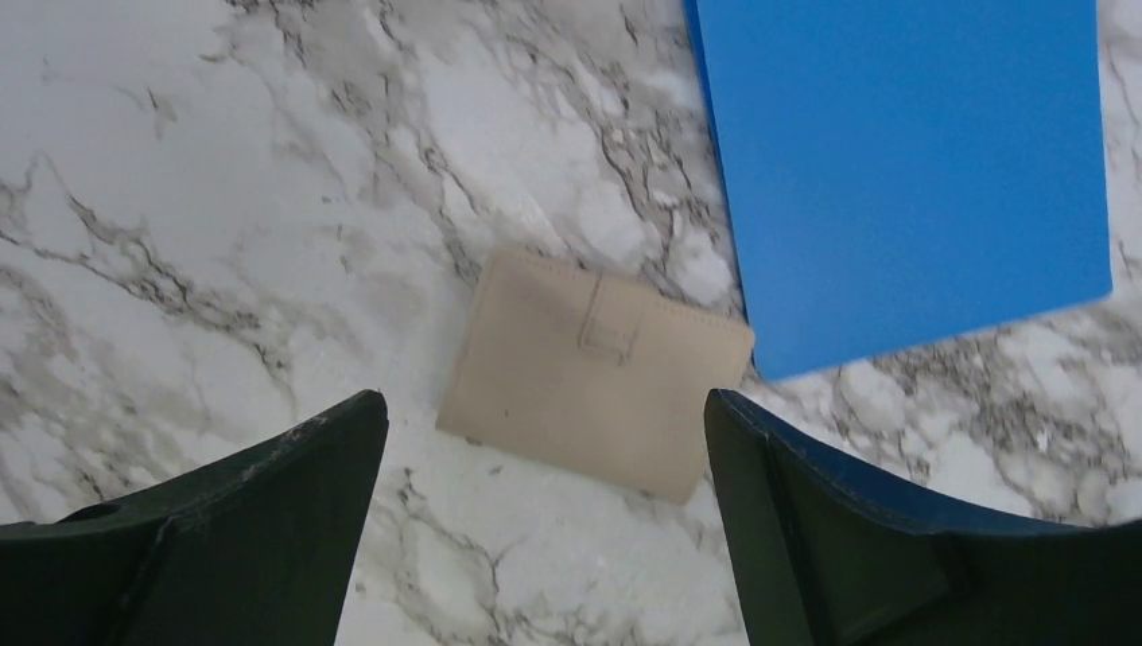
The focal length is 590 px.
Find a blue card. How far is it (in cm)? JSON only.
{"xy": [905, 120], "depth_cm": 23.4}
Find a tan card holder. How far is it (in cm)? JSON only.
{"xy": [593, 364], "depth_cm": 21.7}
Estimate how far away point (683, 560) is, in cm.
24.9
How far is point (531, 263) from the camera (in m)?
0.213
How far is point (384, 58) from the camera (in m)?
0.224
